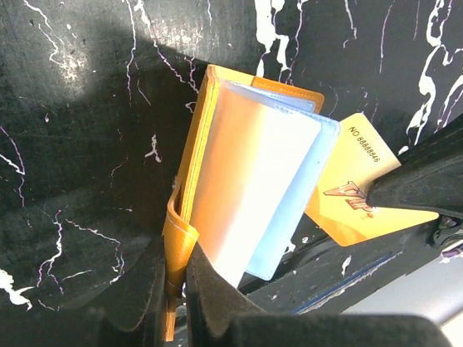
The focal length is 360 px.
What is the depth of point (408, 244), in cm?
40.1
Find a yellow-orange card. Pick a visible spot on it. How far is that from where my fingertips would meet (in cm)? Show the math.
Where the fingertips would meet: at (175, 245), depth ≈ 14.9 cm
Yellow-orange card: at (354, 222), depth ≈ 19.6 cm
Forward = object depth - fingertip depth = 19.6 - 14.9 = 4.7 cm
Right of the fingertips ≈ 9.8 cm
Down from the fingertips ≈ -0.7 cm
Straight-line distance = √(forward² + right² + down²) = √(4.7² + 9.8² + (-0.7)²) = 10.9 cm
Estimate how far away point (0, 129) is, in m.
0.144
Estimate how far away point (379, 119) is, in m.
0.256
